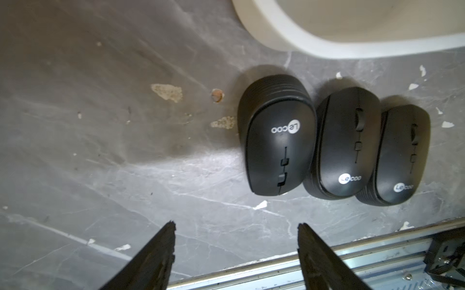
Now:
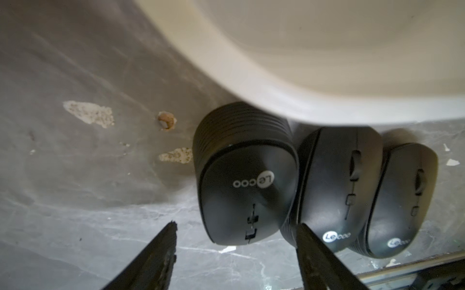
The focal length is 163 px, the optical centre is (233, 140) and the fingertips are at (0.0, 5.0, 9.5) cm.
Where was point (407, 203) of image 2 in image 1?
[406, 151]
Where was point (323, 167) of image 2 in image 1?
[334, 122]
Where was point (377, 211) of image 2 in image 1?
[382, 160]
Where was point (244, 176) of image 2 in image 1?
[279, 124]
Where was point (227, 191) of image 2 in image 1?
[267, 136]
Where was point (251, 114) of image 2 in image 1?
[280, 81]
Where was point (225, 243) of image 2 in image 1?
[261, 192]
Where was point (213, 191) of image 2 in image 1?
[257, 137]
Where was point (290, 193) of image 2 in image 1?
[310, 143]
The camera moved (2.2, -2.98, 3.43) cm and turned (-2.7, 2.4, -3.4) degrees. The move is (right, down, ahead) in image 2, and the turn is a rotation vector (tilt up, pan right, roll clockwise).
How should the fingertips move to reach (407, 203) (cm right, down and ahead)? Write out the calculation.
Match in image 1: (406, 151)
Lens distortion: small
Corrected for the turn = (406, 151) rotated by (2.7, -2.4, 3.4) degrees = (391, 153)
Disparity in y = 153 - 203 = -50 px
Pixels from centre = 153 - 140 = 13 px
Depth = (focal length * move down - pixels from centre * move ahead) / disparity = (163 * (-2.98) - 13 * 3.43) / (-50) = (-485.74 - 44.59) / (-50) = -530.33 / (-50) = 10.6 cm
Right of the camera ~ 11.3 cm
Down from the camera ~ 3.9 cm
From the fingertips = (right, down, depth) - fingertips = (11.3, 3.9, 10.6) - (0.0, 5.0, 9.5) = (11.3, -1.1, 1.1) cm
Between the fingers? no
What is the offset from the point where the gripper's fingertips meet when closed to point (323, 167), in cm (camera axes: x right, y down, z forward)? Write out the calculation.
Match in image 1: (334, 122)
Lens distortion: small, but non-square pixels can throw off triangulation
Depth by eye ~ 9.7 cm
Right of the camera = (x - centre x) * depth / focal length = (323 - 233) * 9.7 / 163 = 5.4 cm
Down from the camera = (y - centre y) * depth / focal length = (167 - 140) * 9.7 / 163 = 1.6 cm
From the fingertips = (right, down, depth) - fingertips = (5.4, 1.6, 9.7) - (0.0, 5.0, 9.5) = (5.4, -3.4, 0.2) cm
Between the fingers? no
